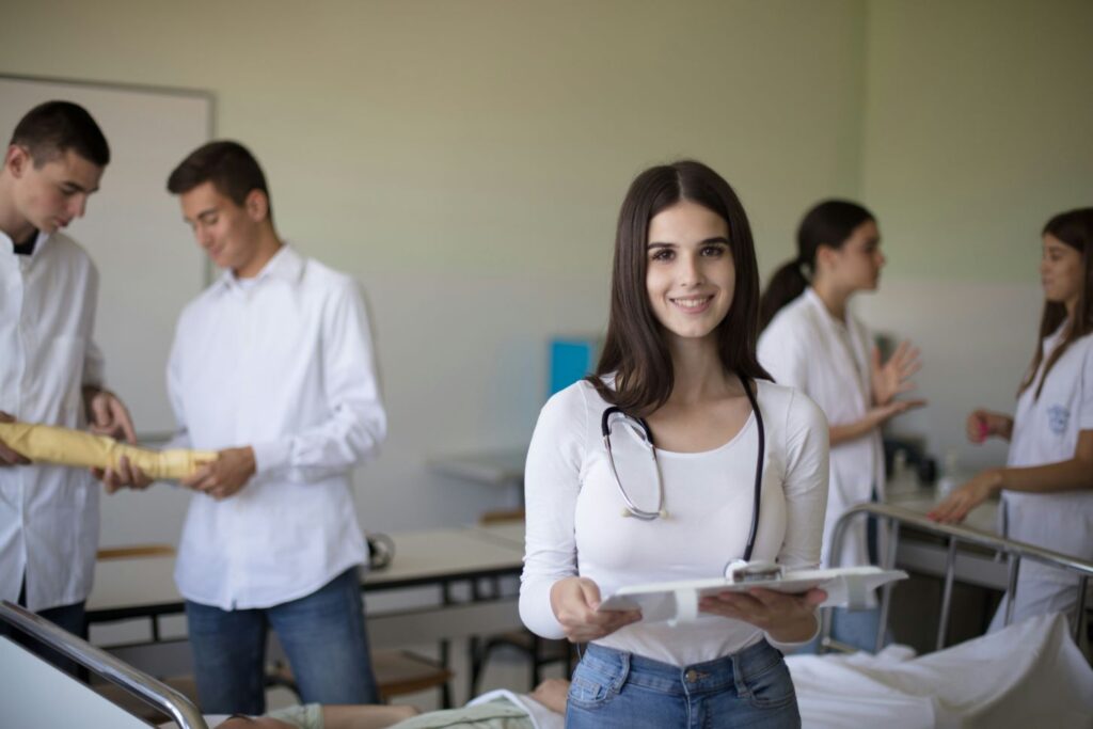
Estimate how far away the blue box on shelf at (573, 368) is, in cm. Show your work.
Endpoints: (553, 337), (553, 394)
Real size ≈ 29.0 cm
Apparent size = 394 − 337 = 57 px
Focal length ≈ 1190 px
Distance = focal length × real size / apparent size = 1190 × 29.0 / 57 = 605.4 cm
